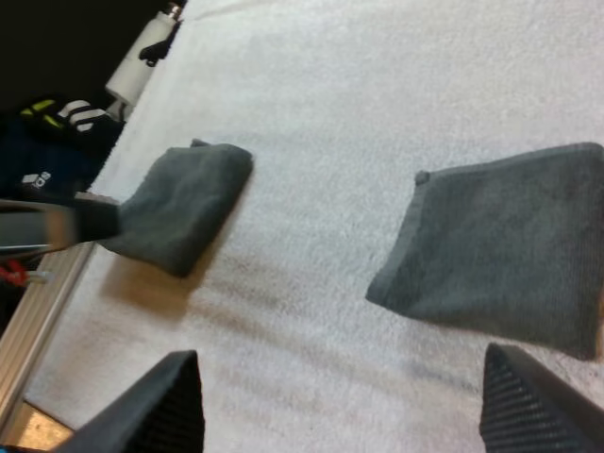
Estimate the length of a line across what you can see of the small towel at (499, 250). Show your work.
True size ≈ 13.5 cm
Edge pixels: (480, 330), (522, 155)
Size in pixels = √((522 − 480)² + (330 − 155)²) = 180 px
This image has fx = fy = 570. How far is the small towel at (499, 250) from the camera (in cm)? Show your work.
Distance = focal length × true size / size in pixels = 570 × 13.5 / 180 = 42.8 cm
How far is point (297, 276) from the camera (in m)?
0.499
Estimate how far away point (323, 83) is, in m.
0.586
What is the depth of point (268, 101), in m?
0.622
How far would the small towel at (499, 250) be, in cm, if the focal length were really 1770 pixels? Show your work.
Distance = focal length × true size / size in pixels = 1770 × 13.5 / 180 = 132.8 cm
